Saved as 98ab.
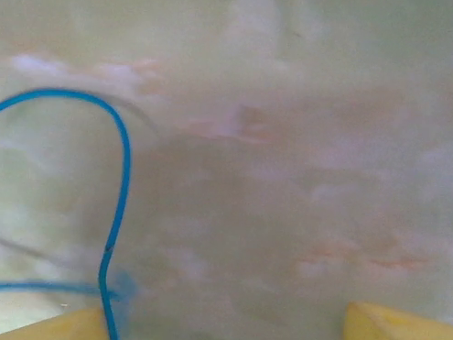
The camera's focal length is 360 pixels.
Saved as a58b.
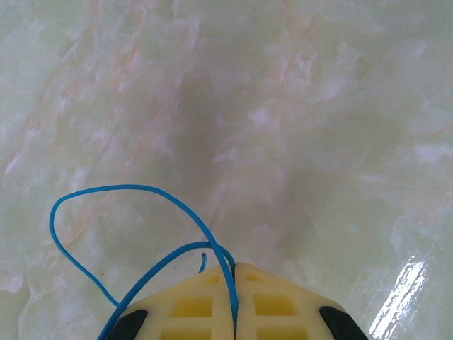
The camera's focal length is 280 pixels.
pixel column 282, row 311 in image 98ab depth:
10 centimeters
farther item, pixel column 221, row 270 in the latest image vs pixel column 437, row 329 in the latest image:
pixel column 437, row 329 in the latest image
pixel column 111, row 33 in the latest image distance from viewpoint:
18 centimeters
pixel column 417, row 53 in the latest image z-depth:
14 centimeters
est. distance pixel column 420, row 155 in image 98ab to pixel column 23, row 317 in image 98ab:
12 centimeters
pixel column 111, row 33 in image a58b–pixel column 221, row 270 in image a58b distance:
17 centimeters
